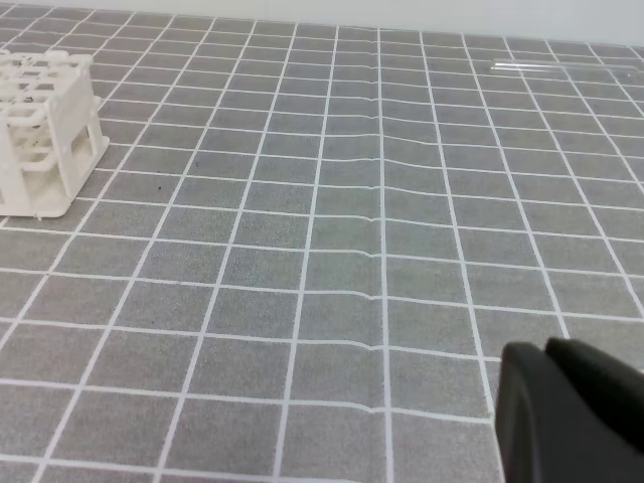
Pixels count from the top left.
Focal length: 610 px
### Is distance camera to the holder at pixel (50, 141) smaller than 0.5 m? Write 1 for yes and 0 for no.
1

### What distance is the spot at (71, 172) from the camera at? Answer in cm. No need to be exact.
39

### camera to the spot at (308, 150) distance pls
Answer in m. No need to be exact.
0.47

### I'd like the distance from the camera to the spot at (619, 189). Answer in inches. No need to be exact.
17

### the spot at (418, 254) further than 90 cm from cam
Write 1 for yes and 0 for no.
0

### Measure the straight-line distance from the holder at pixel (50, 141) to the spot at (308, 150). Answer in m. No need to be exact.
0.18

